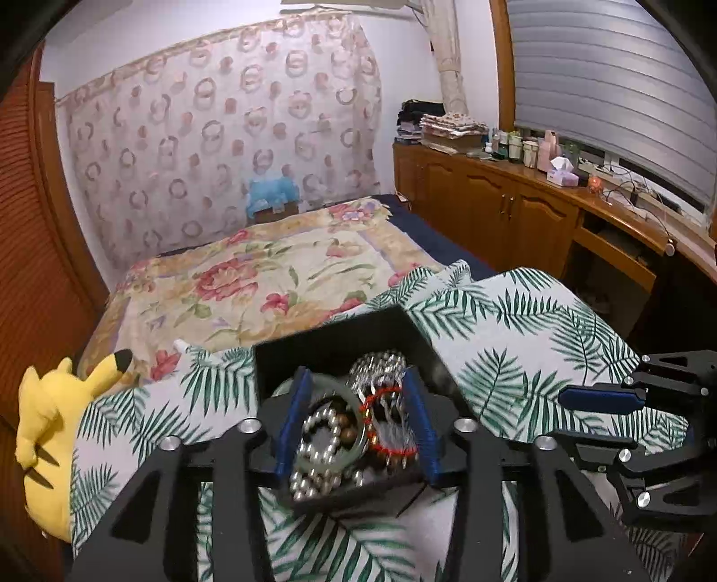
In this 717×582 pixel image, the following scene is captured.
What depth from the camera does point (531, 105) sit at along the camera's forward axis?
1.101 metres

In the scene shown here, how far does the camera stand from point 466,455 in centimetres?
6.8

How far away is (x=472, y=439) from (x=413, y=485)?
5.21 inches

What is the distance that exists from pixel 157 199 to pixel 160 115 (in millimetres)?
601

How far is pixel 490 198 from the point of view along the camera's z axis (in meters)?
1.264

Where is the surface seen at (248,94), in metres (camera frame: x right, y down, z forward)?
(-0.721, -1.389, 1.317)

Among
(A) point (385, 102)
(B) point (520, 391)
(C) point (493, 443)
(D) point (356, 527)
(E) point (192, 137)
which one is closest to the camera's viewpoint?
(C) point (493, 443)

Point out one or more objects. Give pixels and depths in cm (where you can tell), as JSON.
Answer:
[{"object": "red bracelet", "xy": [382, 398]}, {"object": "floral quilt", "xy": [250, 277], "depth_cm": 93.2}, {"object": "yellow plush toy", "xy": [49, 425]}, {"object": "bangle", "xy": [354, 430]}, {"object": "pearls", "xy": [315, 454], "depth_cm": 16.8}]

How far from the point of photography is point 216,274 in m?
0.977

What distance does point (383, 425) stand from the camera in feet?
0.674

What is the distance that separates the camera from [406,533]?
0.453 ft

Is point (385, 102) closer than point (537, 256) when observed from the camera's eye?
No

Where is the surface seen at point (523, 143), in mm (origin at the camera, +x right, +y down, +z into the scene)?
(945, -922, 1167)

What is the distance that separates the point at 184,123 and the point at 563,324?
207.3 cm

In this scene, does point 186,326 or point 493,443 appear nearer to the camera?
point 493,443

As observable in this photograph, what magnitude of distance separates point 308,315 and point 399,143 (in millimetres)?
1754

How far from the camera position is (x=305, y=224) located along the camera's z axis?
1.215m

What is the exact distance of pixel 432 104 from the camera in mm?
1568
